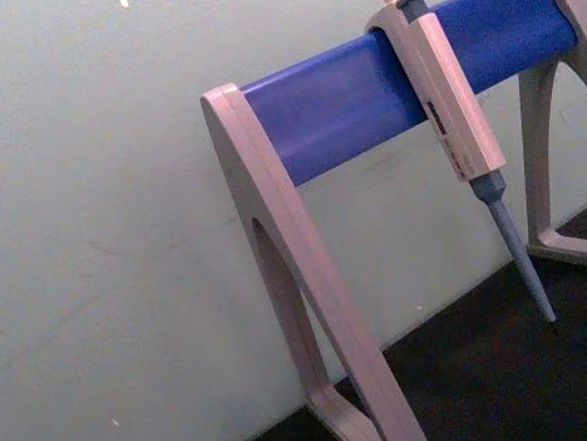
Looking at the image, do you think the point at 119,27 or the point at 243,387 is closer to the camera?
the point at 119,27

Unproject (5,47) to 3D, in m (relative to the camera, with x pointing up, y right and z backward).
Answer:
(0.113, -0.189, -0.311)

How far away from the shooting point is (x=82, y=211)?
34.8 centimetres

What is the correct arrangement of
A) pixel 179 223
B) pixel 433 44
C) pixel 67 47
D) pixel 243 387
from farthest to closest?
pixel 243 387 → pixel 179 223 → pixel 67 47 → pixel 433 44

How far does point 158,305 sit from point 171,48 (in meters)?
0.19

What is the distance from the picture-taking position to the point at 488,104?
445 mm

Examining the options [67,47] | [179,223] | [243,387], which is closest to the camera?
[67,47]

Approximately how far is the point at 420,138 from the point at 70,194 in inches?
11.36

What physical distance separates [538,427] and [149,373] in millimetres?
275

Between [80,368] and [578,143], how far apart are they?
0.50 m

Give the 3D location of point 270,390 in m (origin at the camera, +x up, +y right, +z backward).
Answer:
(-0.146, -0.020, -0.431)

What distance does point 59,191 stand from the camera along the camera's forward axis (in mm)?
340

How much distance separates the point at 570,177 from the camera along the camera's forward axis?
495 millimetres

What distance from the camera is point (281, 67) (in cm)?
37.9

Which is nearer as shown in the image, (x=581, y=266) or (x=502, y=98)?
(x=581, y=266)

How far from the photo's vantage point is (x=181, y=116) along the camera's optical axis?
0.36 meters

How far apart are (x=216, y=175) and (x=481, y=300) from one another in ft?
0.71

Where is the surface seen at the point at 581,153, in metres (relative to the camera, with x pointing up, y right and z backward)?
(0.066, 0.286, -0.497)

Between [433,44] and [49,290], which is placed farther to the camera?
[49,290]

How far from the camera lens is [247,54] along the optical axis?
0.37 metres

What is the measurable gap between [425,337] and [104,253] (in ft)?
0.79

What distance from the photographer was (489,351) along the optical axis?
0.31m

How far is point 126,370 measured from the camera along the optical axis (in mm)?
382
